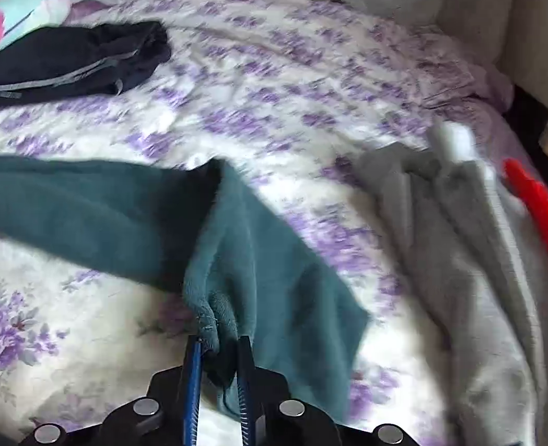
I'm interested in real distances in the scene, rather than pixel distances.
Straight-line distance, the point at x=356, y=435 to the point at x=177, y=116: 28.5 cm.
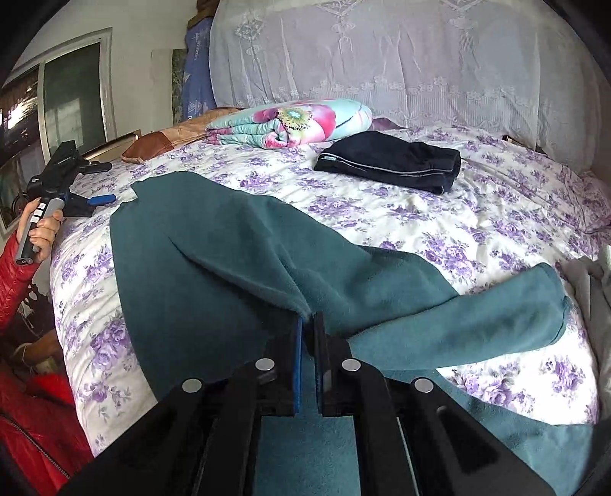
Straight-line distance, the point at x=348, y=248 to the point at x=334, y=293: 5.4 cm.
